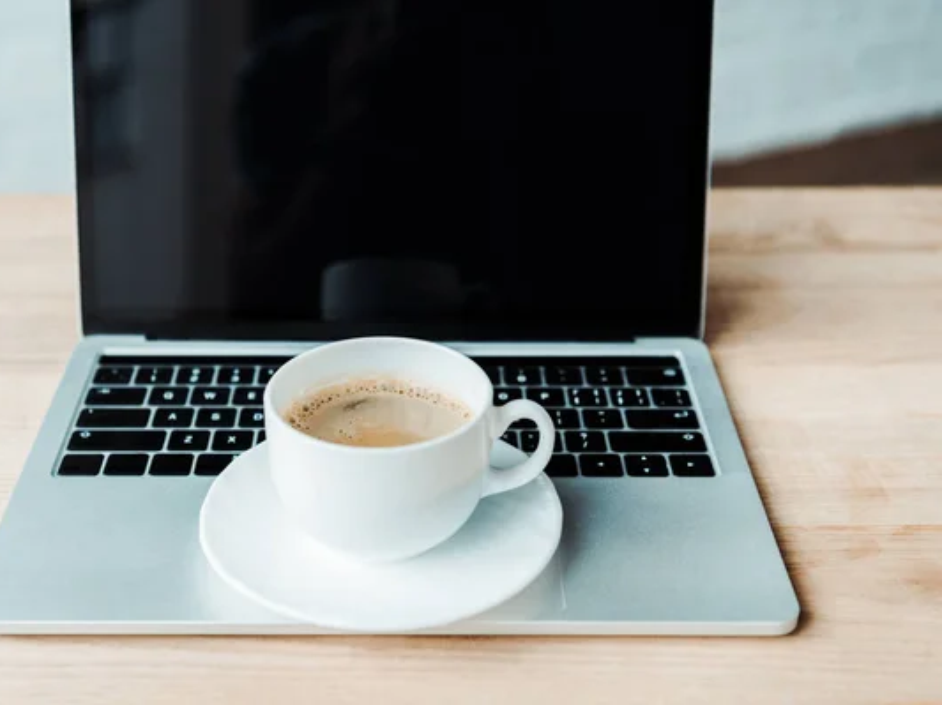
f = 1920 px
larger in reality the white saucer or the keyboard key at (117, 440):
the white saucer
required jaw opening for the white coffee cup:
8.3 centimeters
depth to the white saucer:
73.4 centimeters
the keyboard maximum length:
27.7 centimeters
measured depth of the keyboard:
85.8 centimeters
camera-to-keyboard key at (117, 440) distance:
84.2 centimeters
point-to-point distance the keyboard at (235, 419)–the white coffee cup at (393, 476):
16.1 centimeters
